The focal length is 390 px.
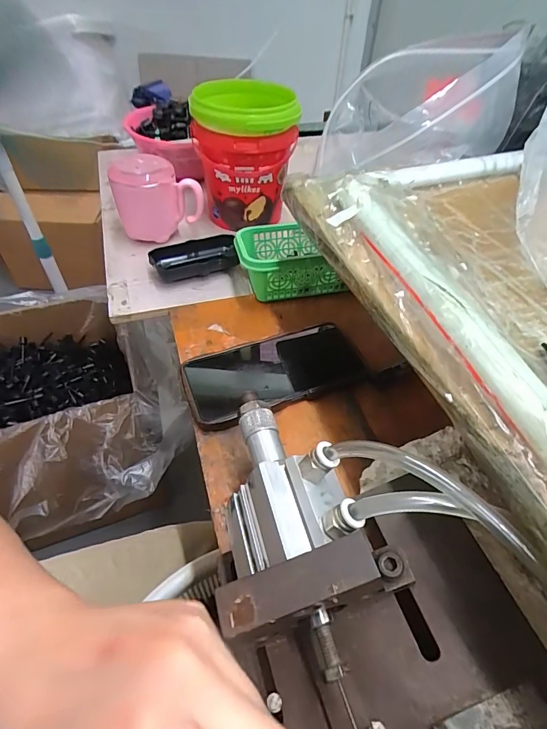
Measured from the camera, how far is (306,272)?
42.3 centimetres

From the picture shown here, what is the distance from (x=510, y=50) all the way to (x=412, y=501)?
0.465 m

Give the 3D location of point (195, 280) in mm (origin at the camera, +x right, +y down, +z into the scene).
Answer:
(-96, -102, 477)

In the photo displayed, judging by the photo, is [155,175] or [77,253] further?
[77,253]

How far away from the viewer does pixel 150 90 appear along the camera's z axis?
0.744 meters

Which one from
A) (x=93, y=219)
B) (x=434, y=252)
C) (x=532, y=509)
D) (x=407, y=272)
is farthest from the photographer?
(x=93, y=219)

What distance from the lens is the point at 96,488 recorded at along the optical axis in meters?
0.681

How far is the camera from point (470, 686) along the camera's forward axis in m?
0.184

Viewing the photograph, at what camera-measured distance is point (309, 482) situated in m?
0.205

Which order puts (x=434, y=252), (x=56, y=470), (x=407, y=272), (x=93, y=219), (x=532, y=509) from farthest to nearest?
(x=93, y=219) > (x=56, y=470) > (x=434, y=252) > (x=407, y=272) > (x=532, y=509)

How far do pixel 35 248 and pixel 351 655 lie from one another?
1169 millimetres

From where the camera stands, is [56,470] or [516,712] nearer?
[516,712]

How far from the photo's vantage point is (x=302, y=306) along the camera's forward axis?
44.6cm

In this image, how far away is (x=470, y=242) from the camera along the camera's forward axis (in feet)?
0.952

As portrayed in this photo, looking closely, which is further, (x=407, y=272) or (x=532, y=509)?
(x=407, y=272)

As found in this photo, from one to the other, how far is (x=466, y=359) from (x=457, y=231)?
5.97 inches

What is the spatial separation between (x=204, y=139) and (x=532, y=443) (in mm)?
476

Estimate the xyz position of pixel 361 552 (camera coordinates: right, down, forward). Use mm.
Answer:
(37, 80, 166)

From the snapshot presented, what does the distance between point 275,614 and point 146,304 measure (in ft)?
1.166

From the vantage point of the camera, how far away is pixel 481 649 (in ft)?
0.630

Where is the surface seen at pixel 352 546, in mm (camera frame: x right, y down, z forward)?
(34, 79, 169)

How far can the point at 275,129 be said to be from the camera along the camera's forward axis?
0.456 metres

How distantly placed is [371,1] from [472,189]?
57.77 inches
